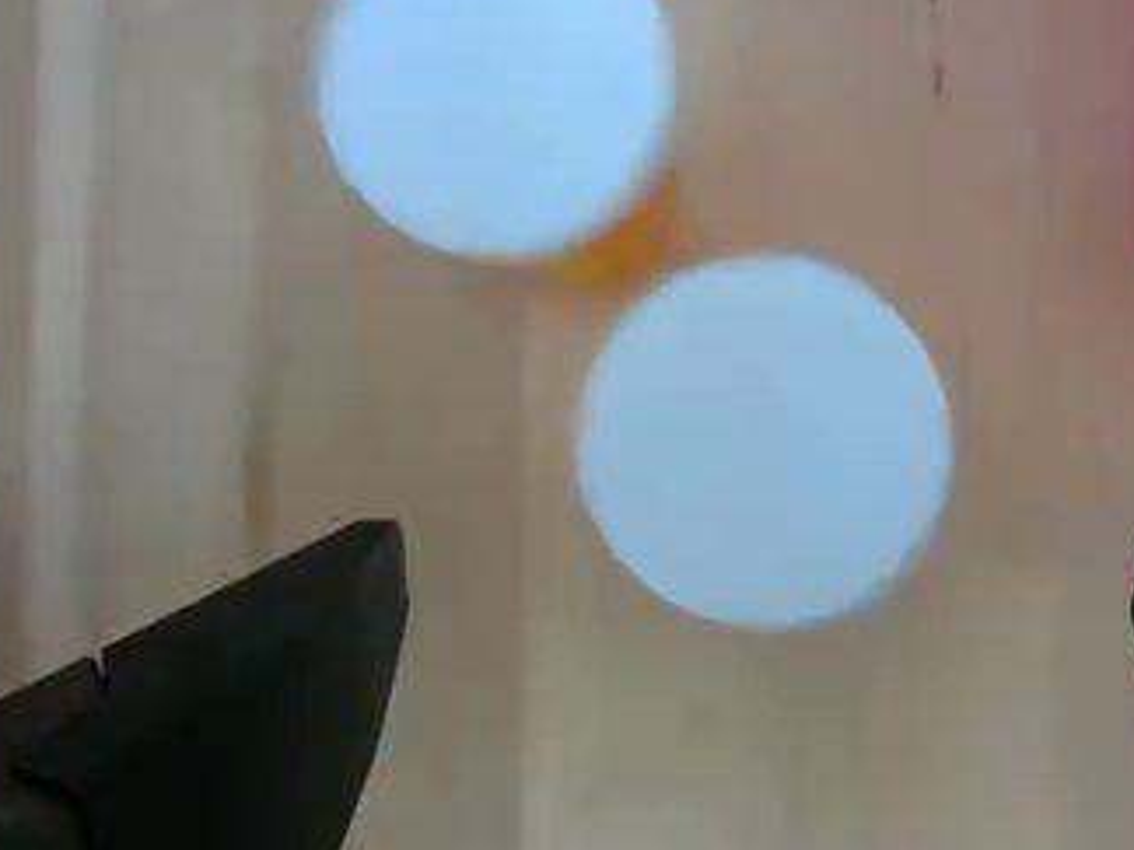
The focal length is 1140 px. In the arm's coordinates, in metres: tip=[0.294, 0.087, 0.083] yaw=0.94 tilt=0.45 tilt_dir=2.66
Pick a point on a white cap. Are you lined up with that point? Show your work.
White cap: pixel (764, 425)
Where the gripper would land: (730, 558)
Offset right in the picture ≈ 0.004 m
Offset up in the picture ≈ 0.017 m
Picture right, in the arm's axes = (cos(yaw), sin(yaw)) = (cos(0.94), sin(0.94)) = (0.590, 0.808)
Picture up, in the arm's axes = (-sin(yaw), cos(yaw)) = (-0.808, 0.590)
Move = offset right · picture right + offset up · picture up = 0.004 · (0.590, 0.808) + 0.017 · (-0.808, 0.590) = (-0.011, 0.013) m
New position = tip + move = (0.294, 0.087) + (-0.011, 0.013) = (0.283, 0.100) m
Length of the move = √((-0.011)² + 0.013²) = 0.017 m
Lined up (within 0.02 m)? 0.017 < 0.02, so yes
